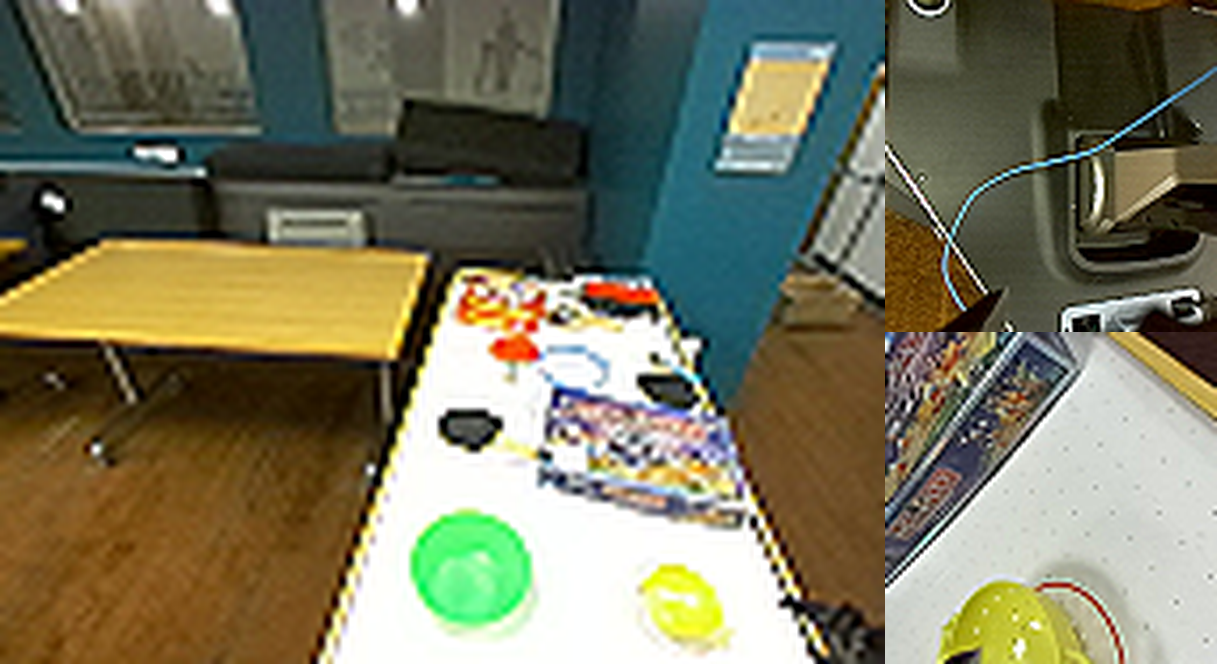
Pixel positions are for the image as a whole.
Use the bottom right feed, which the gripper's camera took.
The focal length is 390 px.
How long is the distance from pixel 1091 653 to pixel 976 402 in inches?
8.54

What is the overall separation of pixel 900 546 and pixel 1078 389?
27.5cm

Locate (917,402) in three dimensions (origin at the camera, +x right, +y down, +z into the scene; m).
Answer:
(-0.144, -0.103, 0.410)

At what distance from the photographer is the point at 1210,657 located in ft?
0.687

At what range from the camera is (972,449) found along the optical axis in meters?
0.358

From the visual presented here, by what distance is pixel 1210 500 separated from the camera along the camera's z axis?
0.748 ft

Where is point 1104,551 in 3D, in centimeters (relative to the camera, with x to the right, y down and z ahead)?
(3.8, 3.8, 27.5)

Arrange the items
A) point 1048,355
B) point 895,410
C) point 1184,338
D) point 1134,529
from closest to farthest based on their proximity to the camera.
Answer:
point 1134,529 < point 1048,355 < point 895,410 < point 1184,338

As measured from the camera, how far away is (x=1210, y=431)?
0.778 ft

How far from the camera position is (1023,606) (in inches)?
11.23

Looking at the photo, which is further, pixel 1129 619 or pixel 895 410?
pixel 895 410

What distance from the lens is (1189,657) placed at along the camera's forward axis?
8.57 inches

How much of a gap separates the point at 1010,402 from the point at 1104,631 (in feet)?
0.657

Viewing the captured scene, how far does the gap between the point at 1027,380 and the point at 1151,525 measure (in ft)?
0.523

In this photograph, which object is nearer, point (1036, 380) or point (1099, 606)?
point (1099, 606)

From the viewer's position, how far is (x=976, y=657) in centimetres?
10.8

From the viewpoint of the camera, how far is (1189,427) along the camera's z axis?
9.78 inches
